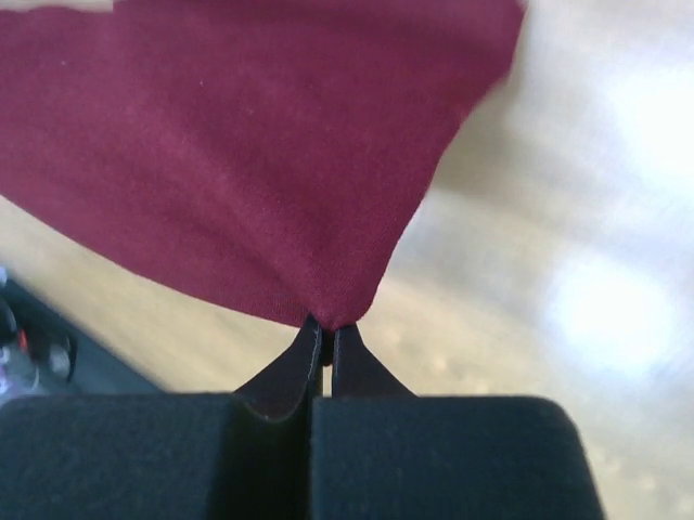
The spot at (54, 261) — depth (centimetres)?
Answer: 41.1
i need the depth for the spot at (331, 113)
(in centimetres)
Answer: 21.8
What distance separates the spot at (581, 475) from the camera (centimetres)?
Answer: 3.1
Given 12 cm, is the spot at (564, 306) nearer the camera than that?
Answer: no
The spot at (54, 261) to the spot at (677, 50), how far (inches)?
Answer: 19.5
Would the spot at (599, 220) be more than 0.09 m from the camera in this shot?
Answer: yes
